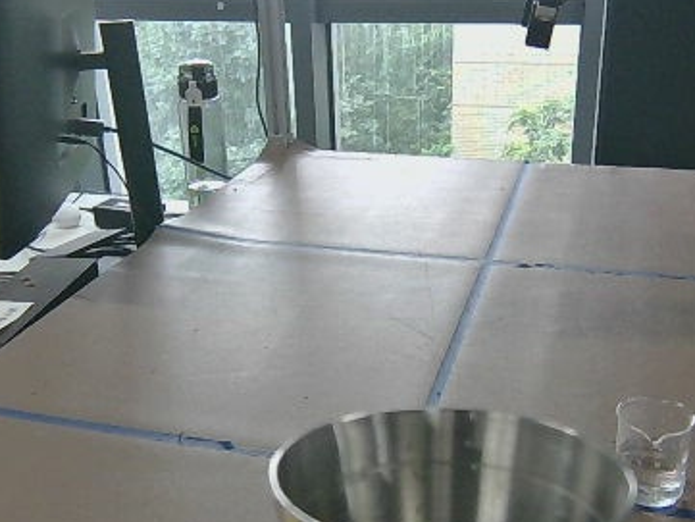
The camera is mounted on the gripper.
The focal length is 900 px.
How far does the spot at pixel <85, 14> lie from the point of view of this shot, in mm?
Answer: around 1175 mm
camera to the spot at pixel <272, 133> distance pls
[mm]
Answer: around 1388 mm
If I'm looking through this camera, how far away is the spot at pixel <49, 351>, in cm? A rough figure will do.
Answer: around 81 cm
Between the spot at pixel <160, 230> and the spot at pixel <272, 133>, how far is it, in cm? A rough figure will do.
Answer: around 35 cm
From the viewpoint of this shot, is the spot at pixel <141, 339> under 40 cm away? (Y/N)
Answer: N
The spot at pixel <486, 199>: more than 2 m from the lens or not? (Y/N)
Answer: N
